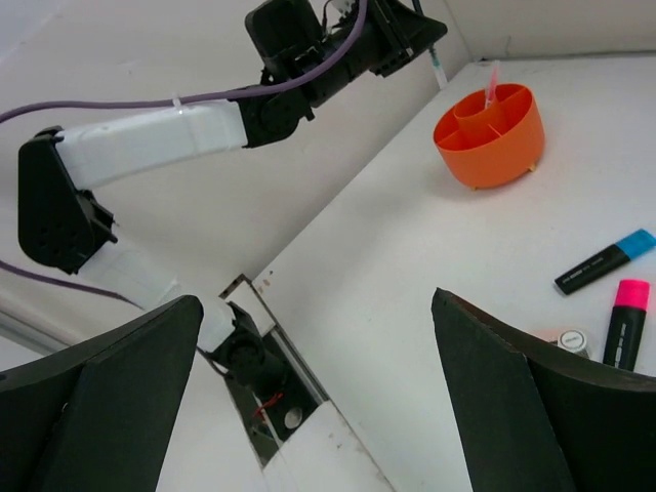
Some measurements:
From the blue-capped highlighter seen at (641, 241), the jaws are off to the left as seen in the photo.
With the camera unmoved, the horizontal direction the pink-capped highlighter seen at (629, 310) must move in to be centred is left.
